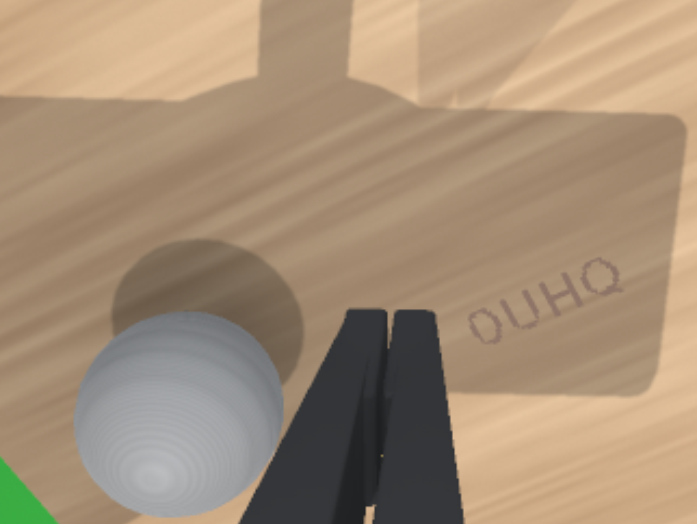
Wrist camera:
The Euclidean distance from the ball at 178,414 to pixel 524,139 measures 8.9 centimeters.
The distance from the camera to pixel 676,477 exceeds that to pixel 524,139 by 3.7 centimeters.
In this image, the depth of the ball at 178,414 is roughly 19.7 centimeters.
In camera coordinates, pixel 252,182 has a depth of 21.5 centimeters.
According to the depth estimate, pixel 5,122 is 21.4 centimeters from the camera.
